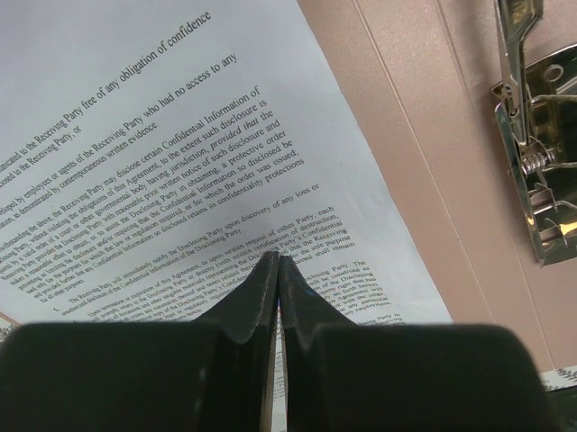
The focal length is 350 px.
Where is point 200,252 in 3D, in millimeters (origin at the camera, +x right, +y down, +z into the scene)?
(-38, 16, 166)

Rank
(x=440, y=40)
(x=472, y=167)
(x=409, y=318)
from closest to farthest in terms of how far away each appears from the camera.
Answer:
(x=440, y=40), (x=472, y=167), (x=409, y=318)

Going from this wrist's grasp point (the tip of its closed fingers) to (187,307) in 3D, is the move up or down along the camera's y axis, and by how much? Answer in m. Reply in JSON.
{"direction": "down", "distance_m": 0.030}

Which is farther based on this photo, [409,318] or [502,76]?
[409,318]

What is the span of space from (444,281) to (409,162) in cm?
7.3

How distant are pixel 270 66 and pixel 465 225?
10.7cm

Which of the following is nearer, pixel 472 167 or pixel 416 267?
pixel 472 167

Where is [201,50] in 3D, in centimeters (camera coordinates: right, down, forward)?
(-2.6, -5.4, 11.3)

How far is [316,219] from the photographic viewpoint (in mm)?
153

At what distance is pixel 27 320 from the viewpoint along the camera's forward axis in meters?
0.203

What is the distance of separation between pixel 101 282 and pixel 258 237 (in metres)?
0.088

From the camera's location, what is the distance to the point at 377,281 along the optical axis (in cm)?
17.6

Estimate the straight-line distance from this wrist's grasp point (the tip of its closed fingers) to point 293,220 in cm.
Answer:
1.9

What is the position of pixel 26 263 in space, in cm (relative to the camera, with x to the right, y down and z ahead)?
(-12.6, 2.2, 17.3)

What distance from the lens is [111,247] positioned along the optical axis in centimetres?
16.6

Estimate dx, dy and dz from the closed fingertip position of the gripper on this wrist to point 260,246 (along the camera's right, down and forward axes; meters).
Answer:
(-0.008, -0.006, 0.014)

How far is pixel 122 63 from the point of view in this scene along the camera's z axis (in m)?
0.116

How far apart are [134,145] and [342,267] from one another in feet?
0.348

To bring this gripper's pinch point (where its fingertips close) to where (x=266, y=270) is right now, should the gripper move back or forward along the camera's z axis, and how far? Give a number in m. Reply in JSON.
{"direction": "back", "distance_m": 0.030}

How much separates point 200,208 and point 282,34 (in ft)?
0.248

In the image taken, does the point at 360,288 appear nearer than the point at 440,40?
No

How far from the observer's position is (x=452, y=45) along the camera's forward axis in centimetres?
11.1

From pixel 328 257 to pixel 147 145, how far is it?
0.304 feet

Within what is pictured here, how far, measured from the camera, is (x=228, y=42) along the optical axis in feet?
0.366

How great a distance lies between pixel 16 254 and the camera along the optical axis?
0.170 metres

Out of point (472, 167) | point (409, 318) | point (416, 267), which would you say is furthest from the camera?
point (409, 318)

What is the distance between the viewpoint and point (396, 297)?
0.602 ft
